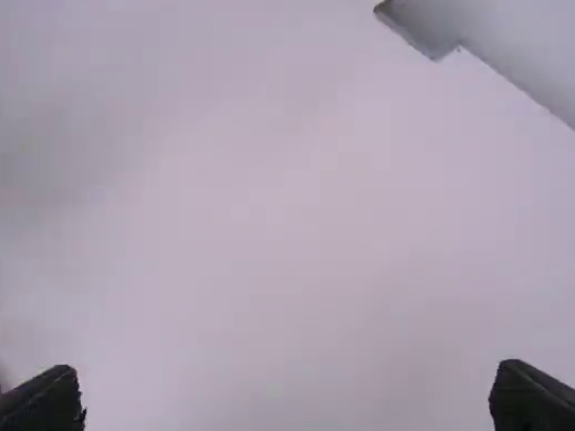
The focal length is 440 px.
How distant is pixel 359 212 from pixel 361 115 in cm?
7.2

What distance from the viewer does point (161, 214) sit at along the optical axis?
0.778ft

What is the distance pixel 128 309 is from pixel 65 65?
0.559 ft

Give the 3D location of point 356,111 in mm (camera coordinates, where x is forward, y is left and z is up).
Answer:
(284, -45, 68)

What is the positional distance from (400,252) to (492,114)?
0.426 ft

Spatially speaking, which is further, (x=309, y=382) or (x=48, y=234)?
(x=48, y=234)

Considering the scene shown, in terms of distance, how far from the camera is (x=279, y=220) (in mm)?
243

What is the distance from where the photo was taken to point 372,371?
0.687ft

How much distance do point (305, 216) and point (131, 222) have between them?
9.5 centimetres

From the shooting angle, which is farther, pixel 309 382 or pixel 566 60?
pixel 566 60

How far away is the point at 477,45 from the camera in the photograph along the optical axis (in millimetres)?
337

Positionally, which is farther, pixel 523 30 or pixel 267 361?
pixel 523 30

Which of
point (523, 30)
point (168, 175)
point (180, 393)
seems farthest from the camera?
point (523, 30)

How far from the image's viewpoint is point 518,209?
0.261m

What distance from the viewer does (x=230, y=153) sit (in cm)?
26.0

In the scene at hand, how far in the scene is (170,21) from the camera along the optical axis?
305mm

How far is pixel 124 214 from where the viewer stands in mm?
235

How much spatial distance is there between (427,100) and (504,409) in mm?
243

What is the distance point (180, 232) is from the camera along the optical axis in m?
0.233

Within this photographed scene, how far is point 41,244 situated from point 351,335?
0.546ft

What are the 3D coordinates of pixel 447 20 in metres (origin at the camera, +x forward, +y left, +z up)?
(0.344, -0.126, 0.154)

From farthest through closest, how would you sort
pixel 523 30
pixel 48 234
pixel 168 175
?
pixel 523 30
pixel 168 175
pixel 48 234

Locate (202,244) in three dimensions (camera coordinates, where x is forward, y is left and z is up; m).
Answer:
(0.232, 0.045, -0.016)
